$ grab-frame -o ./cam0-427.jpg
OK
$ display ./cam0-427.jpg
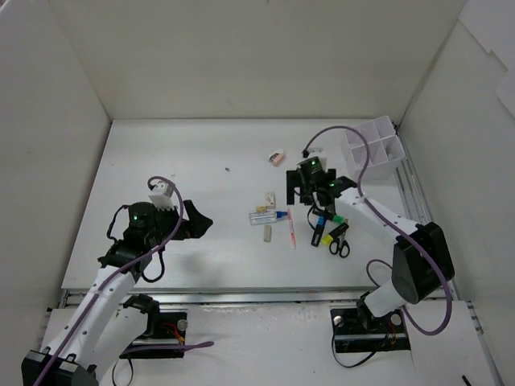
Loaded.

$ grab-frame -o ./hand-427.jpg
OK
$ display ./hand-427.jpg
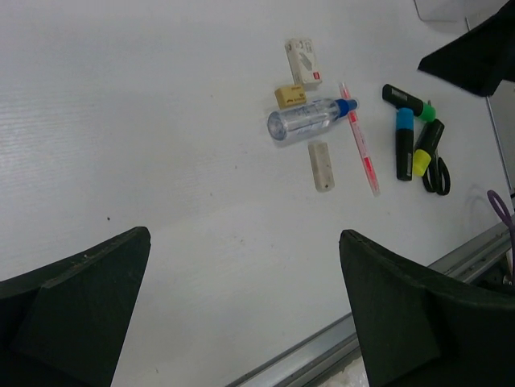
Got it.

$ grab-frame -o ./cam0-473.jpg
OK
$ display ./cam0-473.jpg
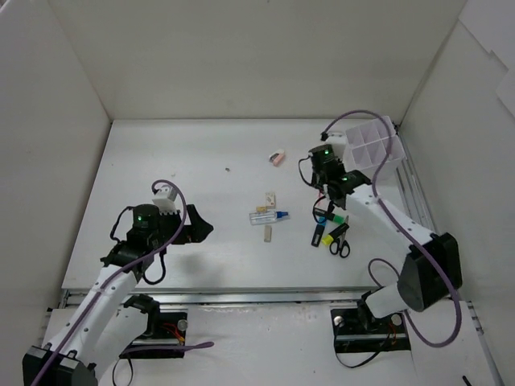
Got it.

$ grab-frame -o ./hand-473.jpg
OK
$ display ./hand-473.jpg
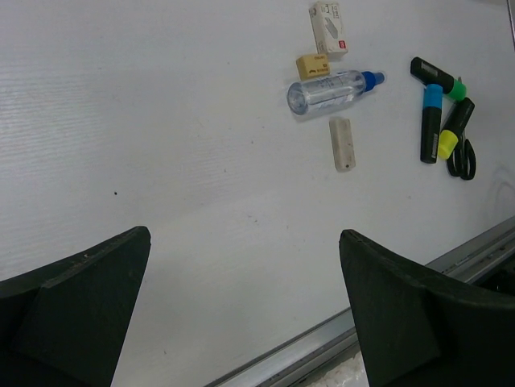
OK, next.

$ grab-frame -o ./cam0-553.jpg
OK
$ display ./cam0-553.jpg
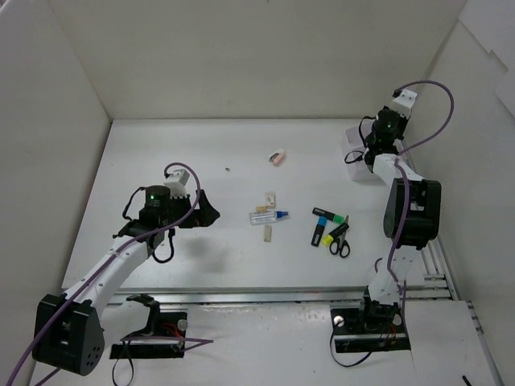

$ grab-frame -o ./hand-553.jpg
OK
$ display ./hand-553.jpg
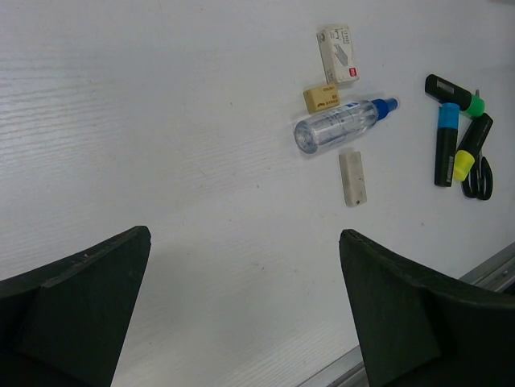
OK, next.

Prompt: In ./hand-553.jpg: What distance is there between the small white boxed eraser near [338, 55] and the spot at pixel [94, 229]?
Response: Around 26.7 cm.

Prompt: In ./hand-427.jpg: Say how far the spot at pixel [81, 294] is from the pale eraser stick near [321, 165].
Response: Around 30.6 cm.

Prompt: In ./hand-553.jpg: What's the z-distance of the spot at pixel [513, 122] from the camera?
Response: Around 49.1 cm.

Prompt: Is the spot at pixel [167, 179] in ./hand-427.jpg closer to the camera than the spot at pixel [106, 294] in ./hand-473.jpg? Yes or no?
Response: No.

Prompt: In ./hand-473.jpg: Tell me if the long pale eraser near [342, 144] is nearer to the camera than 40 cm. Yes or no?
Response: Yes.

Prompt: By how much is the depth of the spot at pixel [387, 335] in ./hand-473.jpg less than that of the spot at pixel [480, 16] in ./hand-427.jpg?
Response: 56.3 cm.

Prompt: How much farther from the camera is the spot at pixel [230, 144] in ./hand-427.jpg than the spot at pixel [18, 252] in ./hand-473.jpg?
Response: 11.2 cm.

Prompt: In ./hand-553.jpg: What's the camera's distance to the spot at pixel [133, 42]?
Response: Around 23.4 cm.

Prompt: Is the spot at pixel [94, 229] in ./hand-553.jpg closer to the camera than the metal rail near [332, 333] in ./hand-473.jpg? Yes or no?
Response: Yes.

